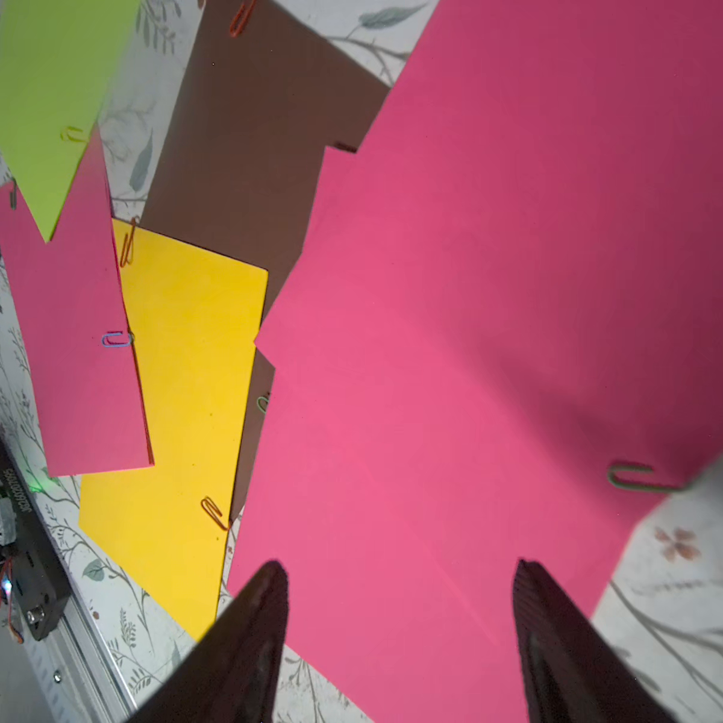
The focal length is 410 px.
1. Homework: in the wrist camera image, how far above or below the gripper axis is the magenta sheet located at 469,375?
I'd say 1.8 cm up.
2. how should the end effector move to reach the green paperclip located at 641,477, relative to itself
The move is 7.0 cm right, 0.3 cm up and 3.1 cm forward.
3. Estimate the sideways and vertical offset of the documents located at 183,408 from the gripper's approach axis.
Aligning the claw with the documents located at 183,408 in the tool frame takes 12.5 cm left and 3.7 cm down.
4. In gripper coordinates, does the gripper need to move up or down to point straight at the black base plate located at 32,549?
In the tool frame, pointing straight at the black base plate located at 32,549 requires the gripper to move down.
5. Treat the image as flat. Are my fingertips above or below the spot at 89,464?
In the image, the fingertips are below the spot at 89,464.
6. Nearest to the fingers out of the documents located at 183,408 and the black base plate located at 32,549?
The documents sit closer.
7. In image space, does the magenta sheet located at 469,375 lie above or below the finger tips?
The magenta sheet located at 469,375 appears above the finger tips in the 2D image.
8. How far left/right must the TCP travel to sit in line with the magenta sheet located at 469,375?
Approximately 2.1 cm right.
